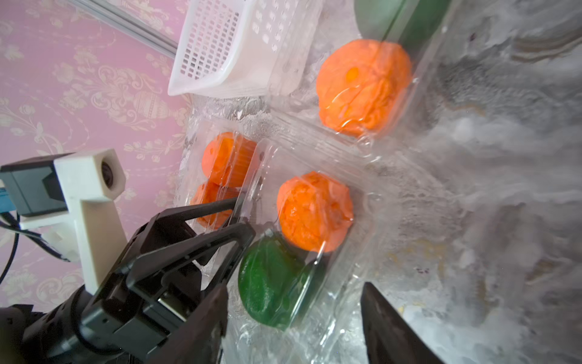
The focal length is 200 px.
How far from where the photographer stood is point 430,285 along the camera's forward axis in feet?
0.43

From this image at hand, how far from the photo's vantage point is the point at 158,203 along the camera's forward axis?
680mm

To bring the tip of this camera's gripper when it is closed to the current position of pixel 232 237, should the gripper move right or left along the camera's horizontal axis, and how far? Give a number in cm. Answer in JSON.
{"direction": "left", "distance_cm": 4.6}

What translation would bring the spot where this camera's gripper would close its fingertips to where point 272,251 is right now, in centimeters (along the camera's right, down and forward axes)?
(-1.6, 0.4, 6.9)

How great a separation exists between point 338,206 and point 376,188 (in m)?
0.04

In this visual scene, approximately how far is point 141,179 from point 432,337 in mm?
775

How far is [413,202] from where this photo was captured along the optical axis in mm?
148

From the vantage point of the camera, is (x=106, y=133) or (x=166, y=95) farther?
(x=166, y=95)

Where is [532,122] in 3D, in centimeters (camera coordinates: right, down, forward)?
(13.4, -2.9, 11.3)

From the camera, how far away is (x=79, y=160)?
0.411ft

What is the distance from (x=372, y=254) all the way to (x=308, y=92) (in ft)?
0.62

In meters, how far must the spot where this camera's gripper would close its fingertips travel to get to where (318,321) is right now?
0.12

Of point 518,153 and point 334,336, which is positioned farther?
point 334,336

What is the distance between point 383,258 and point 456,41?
0.16 metres

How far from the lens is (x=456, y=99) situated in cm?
14.1

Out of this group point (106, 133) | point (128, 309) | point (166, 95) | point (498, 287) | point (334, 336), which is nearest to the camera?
point (498, 287)

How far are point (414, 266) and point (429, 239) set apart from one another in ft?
0.07

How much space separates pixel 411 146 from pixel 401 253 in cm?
7.5

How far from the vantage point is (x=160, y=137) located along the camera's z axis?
2.269 feet

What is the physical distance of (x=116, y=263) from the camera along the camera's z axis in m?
0.15

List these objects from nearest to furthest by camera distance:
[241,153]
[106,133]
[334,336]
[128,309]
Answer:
[128,309]
[334,336]
[241,153]
[106,133]

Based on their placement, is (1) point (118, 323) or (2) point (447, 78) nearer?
(1) point (118, 323)

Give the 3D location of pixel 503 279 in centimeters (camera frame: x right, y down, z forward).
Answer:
(11.5, 5.1, 11.0)

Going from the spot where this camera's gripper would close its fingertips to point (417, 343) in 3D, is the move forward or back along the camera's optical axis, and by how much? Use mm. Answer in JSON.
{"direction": "back", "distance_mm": 33}

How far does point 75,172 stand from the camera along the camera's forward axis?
0.12 m

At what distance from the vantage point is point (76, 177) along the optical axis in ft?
0.41

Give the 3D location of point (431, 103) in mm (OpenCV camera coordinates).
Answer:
(105, -52, 152)
